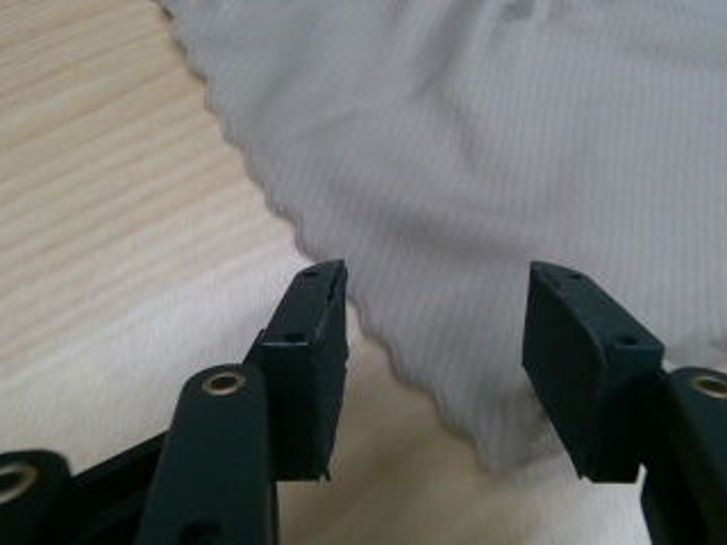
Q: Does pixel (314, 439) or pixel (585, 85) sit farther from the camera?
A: pixel (585, 85)
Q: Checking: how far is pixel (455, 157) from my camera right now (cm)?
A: 14.3 cm
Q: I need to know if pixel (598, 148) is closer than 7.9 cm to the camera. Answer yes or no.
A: no
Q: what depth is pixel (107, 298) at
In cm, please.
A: 12.5 cm
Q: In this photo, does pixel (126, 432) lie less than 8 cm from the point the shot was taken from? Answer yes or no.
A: no
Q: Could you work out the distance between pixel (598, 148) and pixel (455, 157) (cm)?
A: 4.4 cm
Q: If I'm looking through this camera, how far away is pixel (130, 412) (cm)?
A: 11.4 cm
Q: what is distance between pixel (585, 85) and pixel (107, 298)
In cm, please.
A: 15.2 cm
